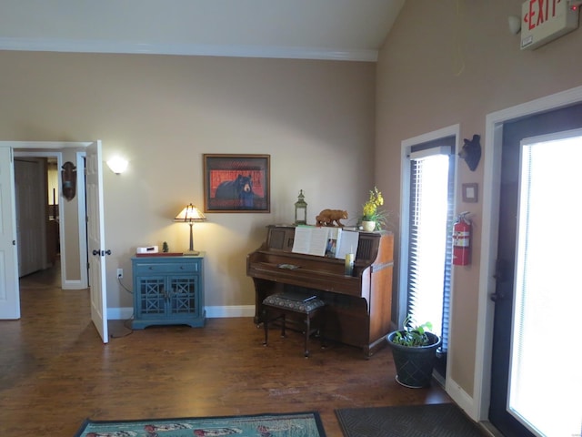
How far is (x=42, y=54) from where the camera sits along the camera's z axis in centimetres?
418

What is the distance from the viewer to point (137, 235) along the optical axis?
4430mm

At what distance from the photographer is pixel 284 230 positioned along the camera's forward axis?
414 cm

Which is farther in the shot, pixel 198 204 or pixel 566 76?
pixel 198 204

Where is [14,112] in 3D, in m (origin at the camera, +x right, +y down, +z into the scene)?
(-2.94, -1.12, 4.20)

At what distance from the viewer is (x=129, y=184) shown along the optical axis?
4379 millimetres

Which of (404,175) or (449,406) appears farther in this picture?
(404,175)

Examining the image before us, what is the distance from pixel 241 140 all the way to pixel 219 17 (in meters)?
1.23

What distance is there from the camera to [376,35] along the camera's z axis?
4.14m

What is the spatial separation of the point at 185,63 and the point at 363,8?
6.37ft

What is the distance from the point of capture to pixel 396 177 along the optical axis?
3902 mm

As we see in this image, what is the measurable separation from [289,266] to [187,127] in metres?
1.93

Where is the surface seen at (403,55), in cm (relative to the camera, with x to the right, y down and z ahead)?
(105, -153, 372)

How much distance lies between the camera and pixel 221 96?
173 inches

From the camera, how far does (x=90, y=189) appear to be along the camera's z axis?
160 inches

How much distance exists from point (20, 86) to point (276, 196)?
294 centimetres

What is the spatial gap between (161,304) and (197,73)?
2.53 metres

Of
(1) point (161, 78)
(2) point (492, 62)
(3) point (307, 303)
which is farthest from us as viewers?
(1) point (161, 78)

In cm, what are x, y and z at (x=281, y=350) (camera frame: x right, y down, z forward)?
(-9, 122, 365)

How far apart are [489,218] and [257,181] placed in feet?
8.61

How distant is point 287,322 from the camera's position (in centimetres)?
420

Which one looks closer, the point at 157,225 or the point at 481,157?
the point at 481,157

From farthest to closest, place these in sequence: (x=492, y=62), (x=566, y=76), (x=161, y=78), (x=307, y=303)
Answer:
(x=161, y=78), (x=307, y=303), (x=492, y=62), (x=566, y=76)
